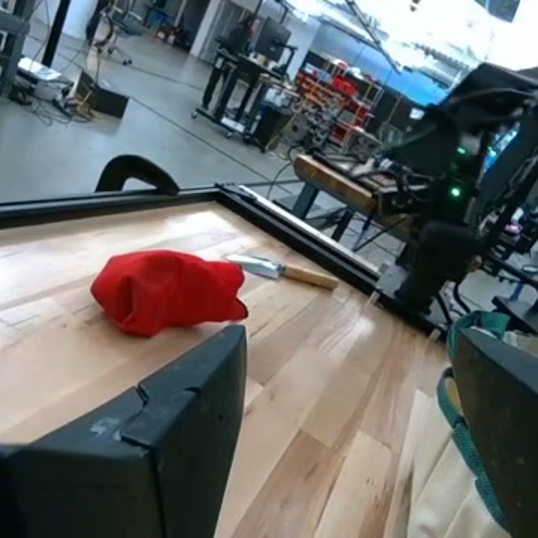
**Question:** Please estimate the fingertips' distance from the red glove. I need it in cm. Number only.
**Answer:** 30.1

